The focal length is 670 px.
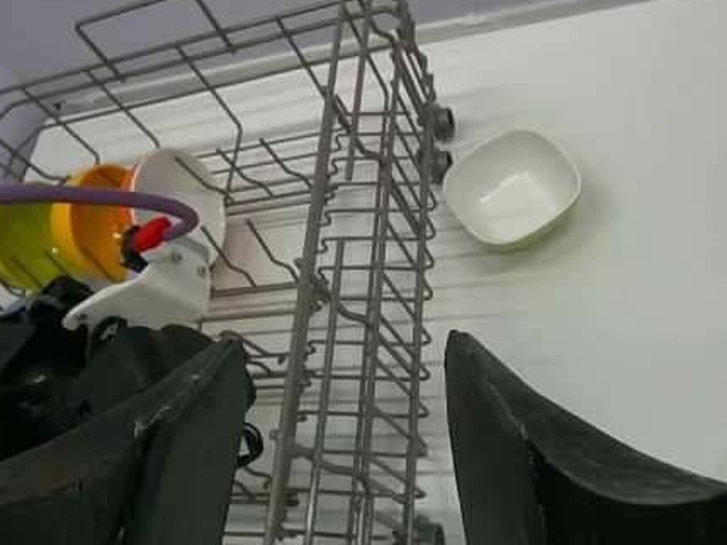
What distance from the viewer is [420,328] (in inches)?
21.17

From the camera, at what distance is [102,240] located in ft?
2.056

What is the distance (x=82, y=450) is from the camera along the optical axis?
3.34 inches

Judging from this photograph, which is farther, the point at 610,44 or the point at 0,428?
the point at 610,44

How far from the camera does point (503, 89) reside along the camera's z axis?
2.128 ft

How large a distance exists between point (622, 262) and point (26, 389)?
42.4cm

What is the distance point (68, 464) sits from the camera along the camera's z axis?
80 millimetres

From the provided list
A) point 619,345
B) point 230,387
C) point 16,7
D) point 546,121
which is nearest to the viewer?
point 230,387

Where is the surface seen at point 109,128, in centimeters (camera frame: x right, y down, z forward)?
(-31.6, -17.9, 83.1)

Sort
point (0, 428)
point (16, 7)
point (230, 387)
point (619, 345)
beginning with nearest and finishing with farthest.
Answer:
point (230, 387)
point (0, 428)
point (619, 345)
point (16, 7)

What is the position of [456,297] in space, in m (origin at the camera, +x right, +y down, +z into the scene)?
(0.078, 0.021, 0.564)

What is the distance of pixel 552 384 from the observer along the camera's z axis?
0.502 meters

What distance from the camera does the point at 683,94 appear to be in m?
0.573

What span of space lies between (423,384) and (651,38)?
38.3cm

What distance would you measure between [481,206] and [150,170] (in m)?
0.290

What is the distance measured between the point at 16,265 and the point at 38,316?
0.324 metres

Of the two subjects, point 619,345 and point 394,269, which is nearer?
point 619,345

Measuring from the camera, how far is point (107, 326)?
37.0cm

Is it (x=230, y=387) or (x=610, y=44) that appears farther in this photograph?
(x=610, y=44)

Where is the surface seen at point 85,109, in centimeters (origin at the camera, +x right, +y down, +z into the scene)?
(-36.2, -21.2, 87.0)

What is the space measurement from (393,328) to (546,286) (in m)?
0.128

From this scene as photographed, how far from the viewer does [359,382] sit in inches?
21.50

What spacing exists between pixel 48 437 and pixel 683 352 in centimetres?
41.2
